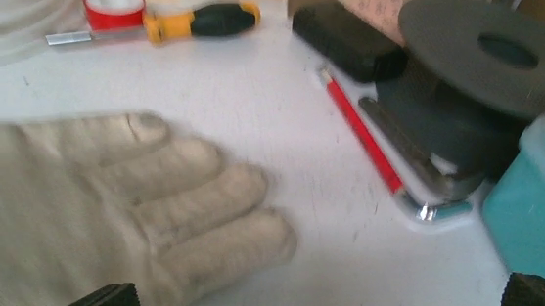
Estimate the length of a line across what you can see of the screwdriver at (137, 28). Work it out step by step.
Real size ≈ 18.1 cm
Opposite edges: (46, 38), (259, 16)
Size in pixels = √((259 - 46)² + (38 - 16)²) = 214 px
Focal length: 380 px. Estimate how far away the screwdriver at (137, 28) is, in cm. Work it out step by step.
Depth = focal length · real size / size in pixels = 380 · 18.1 / 214 = 32.1 cm
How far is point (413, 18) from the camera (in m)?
0.329
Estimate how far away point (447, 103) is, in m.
0.354
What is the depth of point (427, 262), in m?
0.241
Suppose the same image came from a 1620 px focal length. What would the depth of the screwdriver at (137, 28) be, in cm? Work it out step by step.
Depth = focal length · real size / size in pixels = 1620 · 18.1 / 214 = 137.0 cm
